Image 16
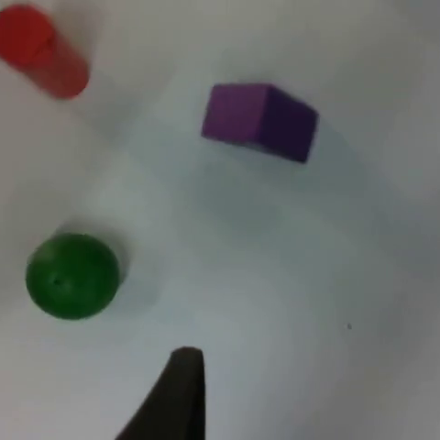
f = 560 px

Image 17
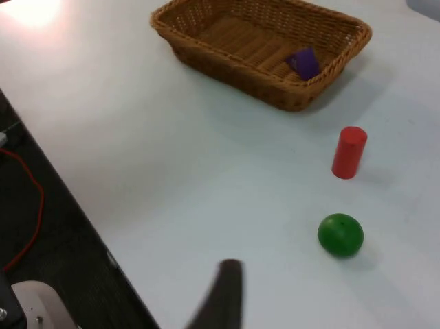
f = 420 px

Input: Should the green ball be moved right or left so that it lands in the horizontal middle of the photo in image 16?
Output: Right
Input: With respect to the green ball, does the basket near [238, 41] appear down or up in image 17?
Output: Up
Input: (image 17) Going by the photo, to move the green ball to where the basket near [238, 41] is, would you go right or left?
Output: Left
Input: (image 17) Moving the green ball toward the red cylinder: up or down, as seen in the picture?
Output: Up
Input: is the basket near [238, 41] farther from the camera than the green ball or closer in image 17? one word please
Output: Farther
